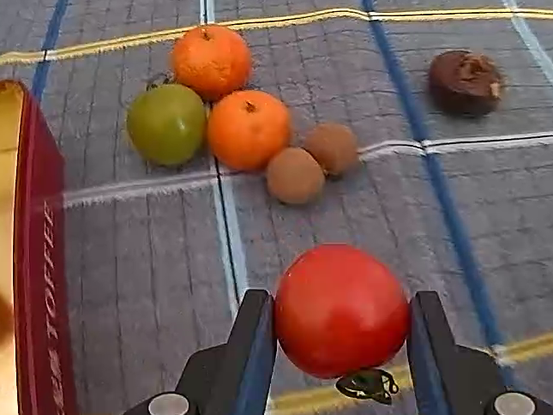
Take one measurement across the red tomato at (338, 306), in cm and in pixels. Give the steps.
True size ≈ 2.8 cm
Opposite edges: (322, 245), (355, 371)
Size in the image = √((355 - 322)² + (371 - 245)²) = 130 px
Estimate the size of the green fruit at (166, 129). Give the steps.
True size ≈ 3.7 cm
Opposite edges: (166, 84), (166, 165)
Size in the image = 165 - 84 = 81 px
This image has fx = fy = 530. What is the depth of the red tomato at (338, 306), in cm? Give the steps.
Depth = focal length × true size / size in the image = 530 × 2.8 / 130 = 11.4 cm
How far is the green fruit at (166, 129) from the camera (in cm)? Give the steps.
Depth = focal length × true size / size in the image = 530 × 3.7 / 81 = 24.2 cm
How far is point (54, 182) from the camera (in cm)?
21.5
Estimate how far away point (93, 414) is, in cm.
17.2
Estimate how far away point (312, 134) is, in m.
0.239
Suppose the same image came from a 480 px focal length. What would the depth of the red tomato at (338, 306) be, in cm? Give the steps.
Depth = focal length × true size / size in the image = 480 × 2.8 / 130 = 10.3 cm
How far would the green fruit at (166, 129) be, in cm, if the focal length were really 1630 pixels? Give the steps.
Depth = focal length × true size / size in the image = 1630 × 3.7 / 81 = 74.5 cm
